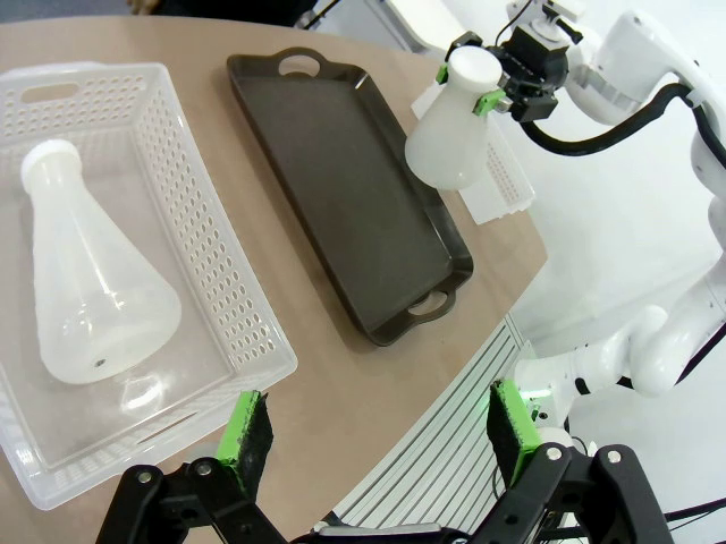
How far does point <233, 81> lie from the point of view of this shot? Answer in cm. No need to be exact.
It's about 42 centimetres away.
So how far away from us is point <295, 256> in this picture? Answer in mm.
431 millimetres or so.
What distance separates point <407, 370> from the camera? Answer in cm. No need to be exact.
Estimated at 49 centimetres.
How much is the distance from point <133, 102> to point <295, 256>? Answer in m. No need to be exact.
Close to 0.23 metres.
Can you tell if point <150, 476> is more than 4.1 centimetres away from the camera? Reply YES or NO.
YES
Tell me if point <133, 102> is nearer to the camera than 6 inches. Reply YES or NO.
NO
